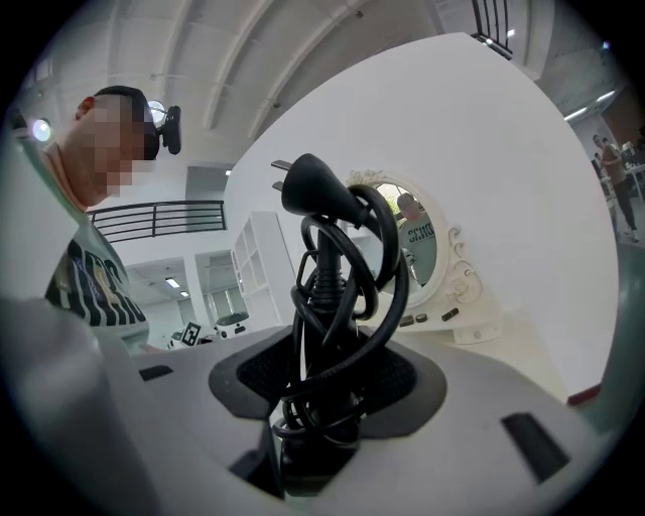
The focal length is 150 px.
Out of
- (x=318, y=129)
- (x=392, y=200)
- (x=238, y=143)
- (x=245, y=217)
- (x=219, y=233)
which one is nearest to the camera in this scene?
(x=392, y=200)

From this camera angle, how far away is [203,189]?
3.146 meters

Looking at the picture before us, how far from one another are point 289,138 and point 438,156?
1.148 metres

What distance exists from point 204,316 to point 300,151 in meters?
2.905

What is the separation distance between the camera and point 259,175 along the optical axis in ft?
5.152

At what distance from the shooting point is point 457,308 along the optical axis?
462 millimetres

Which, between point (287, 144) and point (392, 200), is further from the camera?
point (287, 144)

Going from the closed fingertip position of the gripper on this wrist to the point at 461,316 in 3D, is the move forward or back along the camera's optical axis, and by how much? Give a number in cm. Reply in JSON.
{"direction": "forward", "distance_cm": 33.1}

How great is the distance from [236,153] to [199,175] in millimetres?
1317

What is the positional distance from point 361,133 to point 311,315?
2.936 feet

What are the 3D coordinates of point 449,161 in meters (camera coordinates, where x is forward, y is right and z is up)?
(0.432, 0.477, 0.356)

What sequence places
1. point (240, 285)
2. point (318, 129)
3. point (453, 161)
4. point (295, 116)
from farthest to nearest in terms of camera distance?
point (240, 285) → point (295, 116) → point (318, 129) → point (453, 161)

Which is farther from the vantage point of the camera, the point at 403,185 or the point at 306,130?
the point at 306,130

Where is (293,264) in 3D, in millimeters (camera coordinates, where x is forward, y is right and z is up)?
(1292, -275, -88)

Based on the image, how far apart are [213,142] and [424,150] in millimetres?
5502

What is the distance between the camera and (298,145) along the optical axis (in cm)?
101.3

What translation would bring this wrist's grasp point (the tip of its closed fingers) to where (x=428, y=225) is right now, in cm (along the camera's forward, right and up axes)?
(44.2, 42.9, 17.2)

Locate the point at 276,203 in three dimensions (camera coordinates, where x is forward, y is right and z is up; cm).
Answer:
(136.0, -46.3, 48.5)

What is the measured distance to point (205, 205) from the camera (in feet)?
9.463

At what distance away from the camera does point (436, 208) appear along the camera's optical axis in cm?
50.1

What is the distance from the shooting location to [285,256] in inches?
51.32

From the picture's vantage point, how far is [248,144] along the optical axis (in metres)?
4.036

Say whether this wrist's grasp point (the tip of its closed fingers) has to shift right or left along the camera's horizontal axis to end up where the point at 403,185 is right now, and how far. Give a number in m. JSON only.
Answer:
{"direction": "right", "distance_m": 0.337}

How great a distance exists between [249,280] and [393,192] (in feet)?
5.032

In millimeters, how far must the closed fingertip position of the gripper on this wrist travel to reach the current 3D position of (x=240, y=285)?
1958

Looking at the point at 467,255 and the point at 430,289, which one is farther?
the point at 430,289

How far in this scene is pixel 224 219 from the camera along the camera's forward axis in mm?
3048
